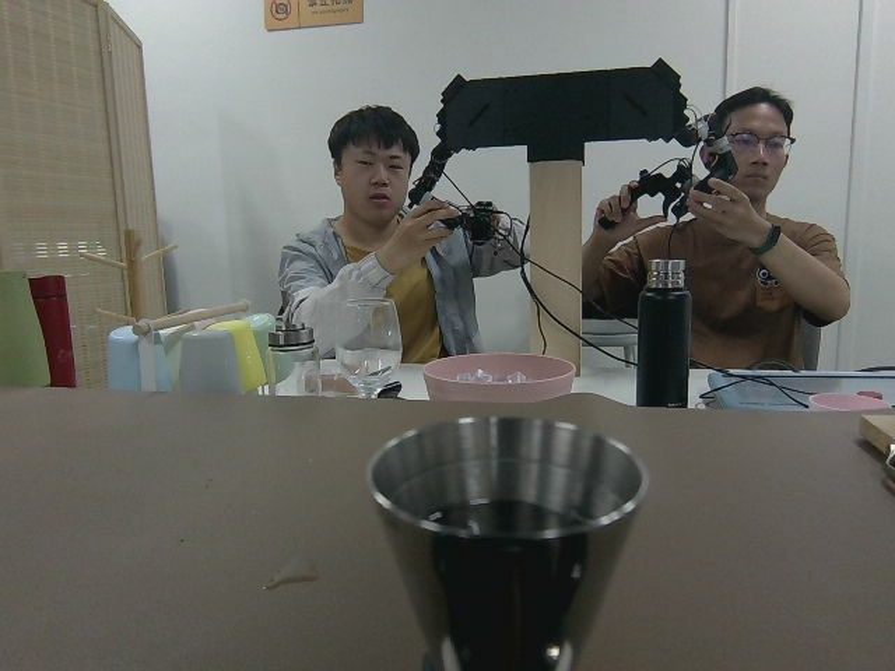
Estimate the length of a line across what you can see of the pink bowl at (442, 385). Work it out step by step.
Physical size: about 18.1 cm
Opposite edges: (424, 377), (574, 377)
Size in the image = 574 - 424 = 150 px
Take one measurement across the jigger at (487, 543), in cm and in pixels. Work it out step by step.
Physical size: about 7.3 cm
Opposite edges: (390, 543), (623, 543)
Size in the image = 623 - 390 = 233 px
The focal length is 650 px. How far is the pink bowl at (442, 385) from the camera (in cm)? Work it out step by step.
Depth = focal length * physical size / size in the image = 650 * 18.1 / 150 = 78.4 cm
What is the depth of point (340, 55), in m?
2.490
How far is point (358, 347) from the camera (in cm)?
72.7
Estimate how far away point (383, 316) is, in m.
0.726
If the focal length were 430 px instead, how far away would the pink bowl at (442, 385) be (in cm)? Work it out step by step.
Depth = focal length * physical size / size in the image = 430 * 18.1 / 150 = 51.9 cm
